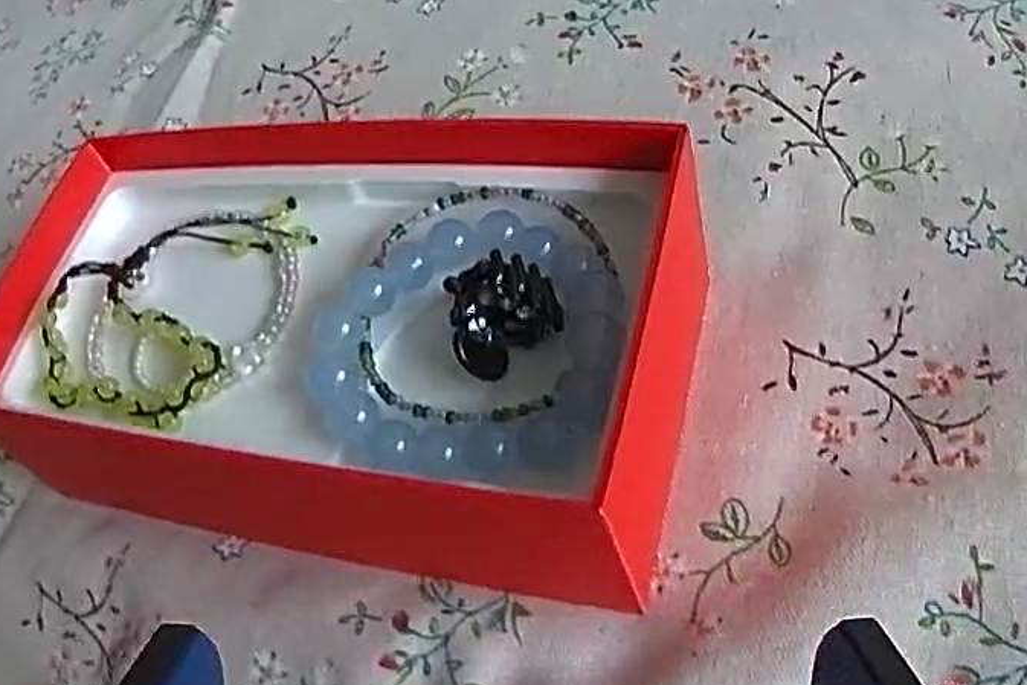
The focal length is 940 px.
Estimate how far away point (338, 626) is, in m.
0.21
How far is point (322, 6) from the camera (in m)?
0.33
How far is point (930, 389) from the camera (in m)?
0.20
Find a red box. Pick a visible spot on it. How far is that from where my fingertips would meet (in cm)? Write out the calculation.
Where the fingertips would meet: at (528, 647), depth ≈ 12.9 cm
Red box: at (536, 543), depth ≈ 17.8 cm
Forward = object depth − fingertip depth = 17.8 − 12.9 = 4.9 cm
Right of the fingertips ≈ 0.2 cm
Down from the fingertips ≈ -0.7 cm
Distance = √(forward² + right² + down²) = √(4.9² + 0.2² + (-0.7)²) = 5.0 cm
